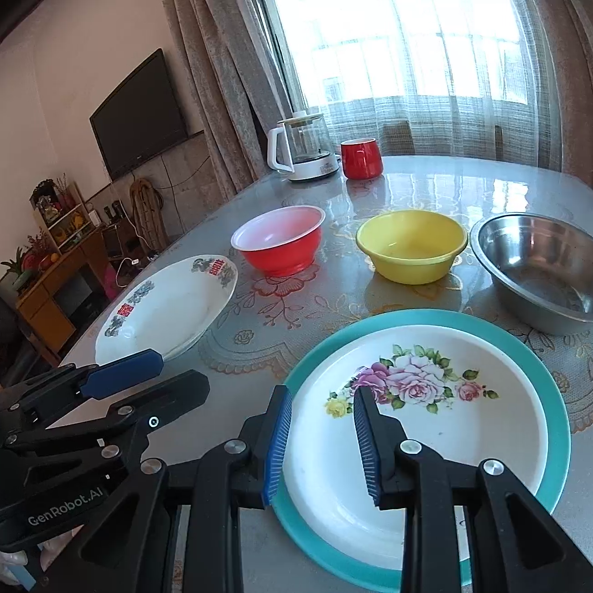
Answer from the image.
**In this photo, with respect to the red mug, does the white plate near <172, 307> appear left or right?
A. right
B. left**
B. left

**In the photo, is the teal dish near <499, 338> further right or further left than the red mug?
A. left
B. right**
B. right

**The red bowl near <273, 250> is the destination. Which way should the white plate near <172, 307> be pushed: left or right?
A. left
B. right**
B. right

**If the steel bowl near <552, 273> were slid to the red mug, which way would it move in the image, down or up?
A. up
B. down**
A. up

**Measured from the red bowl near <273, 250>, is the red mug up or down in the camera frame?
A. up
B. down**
A. up

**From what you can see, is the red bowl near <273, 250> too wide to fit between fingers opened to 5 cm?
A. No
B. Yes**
B. Yes

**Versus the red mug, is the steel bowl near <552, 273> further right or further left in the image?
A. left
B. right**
B. right

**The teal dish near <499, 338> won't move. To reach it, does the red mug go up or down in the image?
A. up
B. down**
B. down

